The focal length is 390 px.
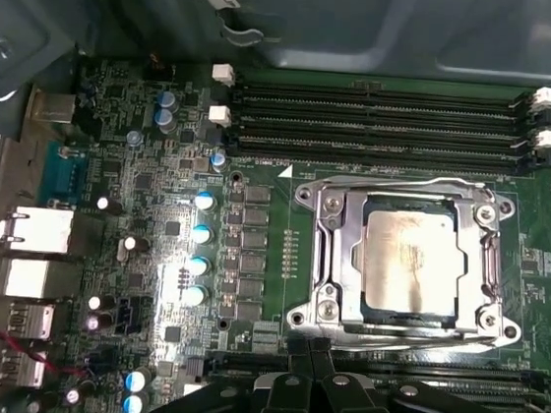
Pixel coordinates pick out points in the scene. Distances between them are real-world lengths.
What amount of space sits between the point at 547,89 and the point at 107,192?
8.05 inches

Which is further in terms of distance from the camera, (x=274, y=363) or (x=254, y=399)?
(x=274, y=363)

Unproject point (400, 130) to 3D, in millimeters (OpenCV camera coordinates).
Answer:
(60, -36, 185)

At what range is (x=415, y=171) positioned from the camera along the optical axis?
18.1 centimetres

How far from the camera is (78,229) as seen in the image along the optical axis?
0.512 ft

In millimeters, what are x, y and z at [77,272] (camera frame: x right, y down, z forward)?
(-85, 28, 169)

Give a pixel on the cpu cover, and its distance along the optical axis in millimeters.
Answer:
[335, 250], 171 millimeters

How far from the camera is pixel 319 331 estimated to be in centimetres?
16.8

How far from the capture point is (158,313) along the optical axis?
0.17m

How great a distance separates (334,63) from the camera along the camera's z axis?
19.0 cm

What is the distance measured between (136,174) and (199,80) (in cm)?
5.5

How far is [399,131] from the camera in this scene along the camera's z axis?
0.18 metres

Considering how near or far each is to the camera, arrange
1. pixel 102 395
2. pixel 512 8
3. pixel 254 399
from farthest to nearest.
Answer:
pixel 102 395, pixel 512 8, pixel 254 399

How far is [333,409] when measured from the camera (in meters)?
0.10

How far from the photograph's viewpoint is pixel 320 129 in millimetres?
184

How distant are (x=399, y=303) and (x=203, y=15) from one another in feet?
0.48

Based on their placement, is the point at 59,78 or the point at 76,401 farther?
the point at 59,78

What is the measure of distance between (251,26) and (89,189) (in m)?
0.10
